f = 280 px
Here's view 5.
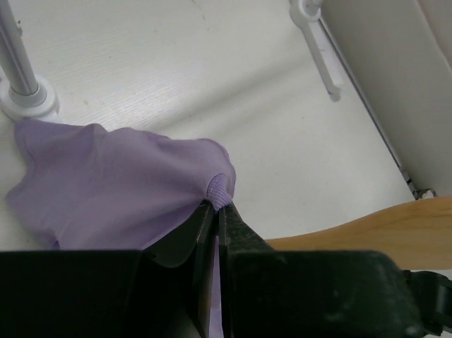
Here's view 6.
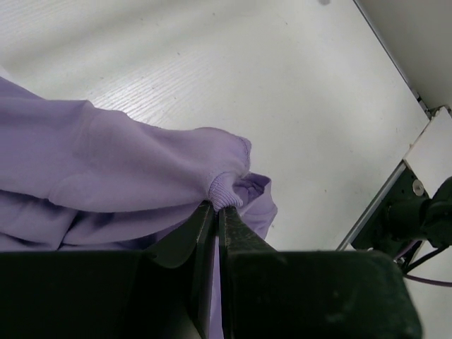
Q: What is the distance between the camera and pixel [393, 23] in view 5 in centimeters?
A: 54.5 centimetres from the camera.
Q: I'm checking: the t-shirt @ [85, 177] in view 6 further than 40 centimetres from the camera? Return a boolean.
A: false
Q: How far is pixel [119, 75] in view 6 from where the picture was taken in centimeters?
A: It's 31.9 centimetres away.
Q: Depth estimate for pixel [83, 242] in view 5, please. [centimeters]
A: It's about 25.9 centimetres away.
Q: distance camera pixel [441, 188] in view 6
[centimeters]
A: The depth is 36.9 centimetres.
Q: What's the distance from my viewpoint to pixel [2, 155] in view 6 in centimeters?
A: Close to 22.2 centimetres.
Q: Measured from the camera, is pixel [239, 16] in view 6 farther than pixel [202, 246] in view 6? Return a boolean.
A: true
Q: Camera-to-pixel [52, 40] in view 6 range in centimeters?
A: Roughly 29.6 centimetres.
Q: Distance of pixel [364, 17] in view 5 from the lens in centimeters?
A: I'd estimate 57.8 centimetres.
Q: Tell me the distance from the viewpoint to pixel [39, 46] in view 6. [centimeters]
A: Approximately 29.0 centimetres.
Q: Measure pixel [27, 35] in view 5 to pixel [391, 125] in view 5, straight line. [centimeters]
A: Best guess: 71.1 centimetres.
